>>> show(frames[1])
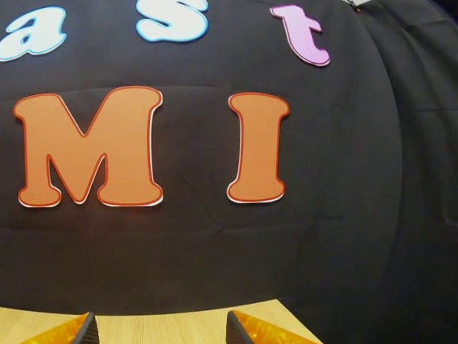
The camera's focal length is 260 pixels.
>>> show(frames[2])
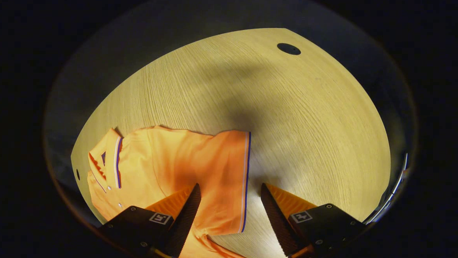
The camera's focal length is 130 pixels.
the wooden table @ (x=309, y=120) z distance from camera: 150 mm
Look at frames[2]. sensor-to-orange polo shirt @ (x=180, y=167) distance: 148 mm
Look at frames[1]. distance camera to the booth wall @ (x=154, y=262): 565 mm
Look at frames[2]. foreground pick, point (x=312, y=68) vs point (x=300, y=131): point (x=300, y=131)
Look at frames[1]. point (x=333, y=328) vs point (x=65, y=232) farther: point (x=333, y=328)
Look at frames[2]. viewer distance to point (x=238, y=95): 170 mm
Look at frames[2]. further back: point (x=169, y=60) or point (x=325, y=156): point (x=169, y=60)
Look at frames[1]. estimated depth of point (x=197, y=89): 569 mm
